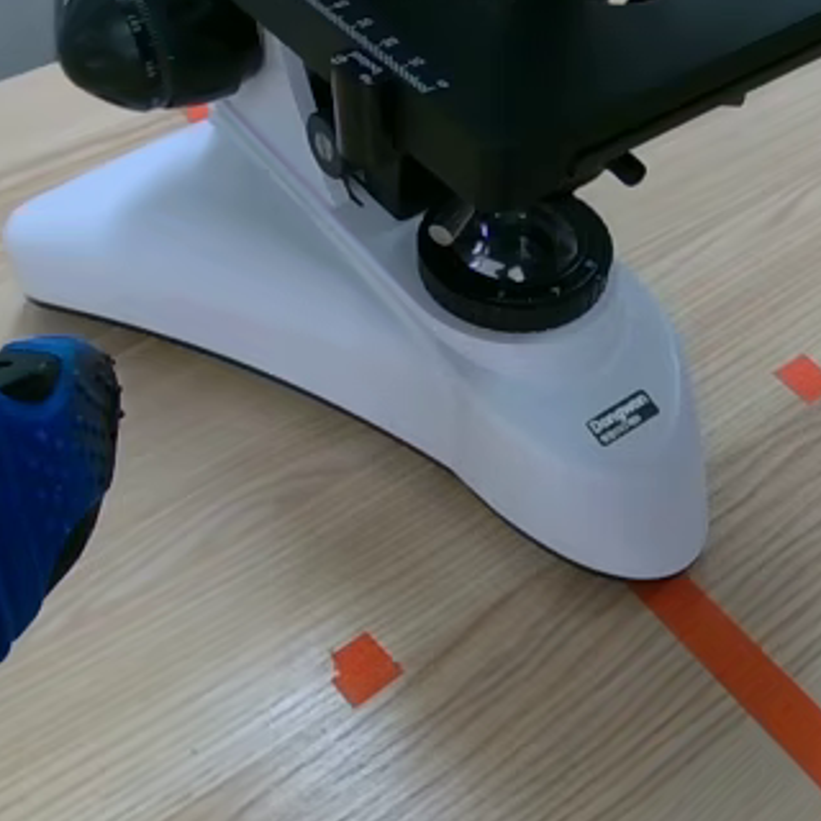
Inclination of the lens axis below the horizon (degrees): 51
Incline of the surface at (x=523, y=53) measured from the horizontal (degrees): 2
